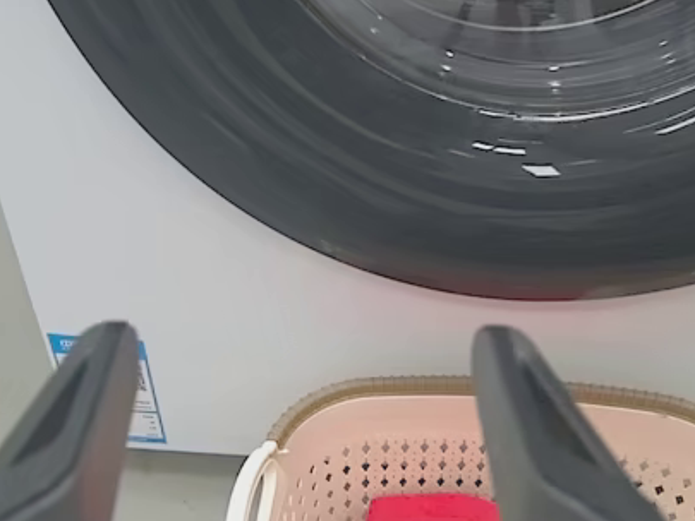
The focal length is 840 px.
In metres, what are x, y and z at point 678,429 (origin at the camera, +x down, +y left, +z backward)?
(0.100, -0.194, -0.492)

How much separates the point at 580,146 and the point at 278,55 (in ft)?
0.486

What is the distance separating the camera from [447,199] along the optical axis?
0.410 m

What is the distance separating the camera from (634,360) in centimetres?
51.0

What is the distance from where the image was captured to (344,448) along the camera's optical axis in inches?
20.13

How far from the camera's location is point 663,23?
0.412 m

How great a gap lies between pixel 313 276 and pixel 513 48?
168mm

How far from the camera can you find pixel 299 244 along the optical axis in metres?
0.437

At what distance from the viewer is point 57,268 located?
0.507m

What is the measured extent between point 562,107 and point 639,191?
57 mm

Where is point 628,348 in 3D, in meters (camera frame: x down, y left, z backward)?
(0.054, -0.169, -0.503)

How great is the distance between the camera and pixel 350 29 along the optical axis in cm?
41.7

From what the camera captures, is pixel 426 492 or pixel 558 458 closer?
pixel 558 458

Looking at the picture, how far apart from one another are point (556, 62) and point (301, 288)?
0.191m

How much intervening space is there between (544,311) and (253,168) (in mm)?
194

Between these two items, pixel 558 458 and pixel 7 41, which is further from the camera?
pixel 7 41

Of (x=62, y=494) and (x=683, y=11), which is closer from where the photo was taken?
(x=62, y=494)

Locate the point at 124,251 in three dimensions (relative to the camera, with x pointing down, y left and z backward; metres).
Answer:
(-0.004, 0.130, -0.493)

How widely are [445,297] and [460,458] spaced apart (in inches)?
4.30

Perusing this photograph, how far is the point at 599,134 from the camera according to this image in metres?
0.401

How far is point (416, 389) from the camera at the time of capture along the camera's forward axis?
1.648 feet
